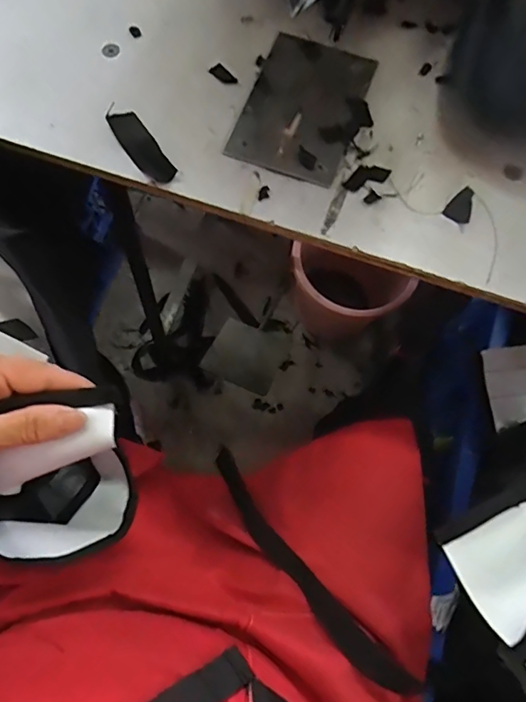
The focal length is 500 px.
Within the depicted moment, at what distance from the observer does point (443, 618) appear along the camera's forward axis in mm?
523

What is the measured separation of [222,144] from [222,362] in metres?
0.456

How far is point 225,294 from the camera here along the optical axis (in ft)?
3.730

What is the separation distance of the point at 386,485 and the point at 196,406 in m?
0.603

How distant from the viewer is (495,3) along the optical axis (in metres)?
0.422

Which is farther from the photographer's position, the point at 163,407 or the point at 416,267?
the point at 163,407

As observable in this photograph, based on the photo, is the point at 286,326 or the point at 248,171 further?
the point at 286,326

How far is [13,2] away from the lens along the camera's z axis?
0.447 m

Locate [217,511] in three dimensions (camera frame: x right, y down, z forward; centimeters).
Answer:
(-4.7, 16.5, 51.5)

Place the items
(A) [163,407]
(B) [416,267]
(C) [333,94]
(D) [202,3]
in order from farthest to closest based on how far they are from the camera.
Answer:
(A) [163,407] → (D) [202,3] → (C) [333,94] → (B) [416,267]

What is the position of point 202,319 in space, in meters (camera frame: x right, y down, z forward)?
(-0.130, -0.069, 1.080)

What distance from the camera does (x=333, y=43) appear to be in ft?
1.462

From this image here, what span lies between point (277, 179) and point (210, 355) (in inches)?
18.35

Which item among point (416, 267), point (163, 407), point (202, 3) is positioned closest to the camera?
point (416, 267)

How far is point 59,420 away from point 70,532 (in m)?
0.128

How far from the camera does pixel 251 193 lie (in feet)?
1.303

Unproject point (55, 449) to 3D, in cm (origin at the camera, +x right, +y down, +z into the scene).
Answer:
(-12.6, 6.0, 30.3)

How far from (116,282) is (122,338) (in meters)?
0.119

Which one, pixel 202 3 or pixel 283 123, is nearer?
pixel 283 123

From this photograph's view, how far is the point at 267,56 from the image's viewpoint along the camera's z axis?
0.442 m

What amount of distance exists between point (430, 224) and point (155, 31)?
0.303m

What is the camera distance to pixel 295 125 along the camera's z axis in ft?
1.365

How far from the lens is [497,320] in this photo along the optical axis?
2.138 ft
